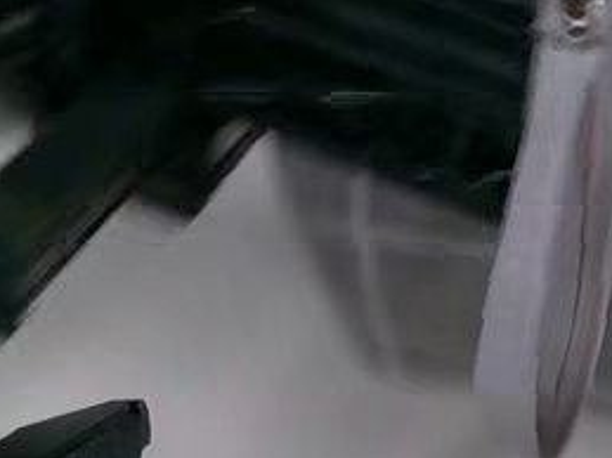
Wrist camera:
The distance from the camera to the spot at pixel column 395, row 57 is 13 cm.
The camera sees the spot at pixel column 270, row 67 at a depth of 13 cm.
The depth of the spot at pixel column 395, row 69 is 13 cm.
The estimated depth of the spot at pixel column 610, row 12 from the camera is 11 cm.
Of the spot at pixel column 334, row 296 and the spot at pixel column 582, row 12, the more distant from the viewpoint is the spot at pixel column 334, row 296.
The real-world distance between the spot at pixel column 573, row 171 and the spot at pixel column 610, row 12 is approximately 2 cm.
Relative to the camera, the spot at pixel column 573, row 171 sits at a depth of 12 cm.
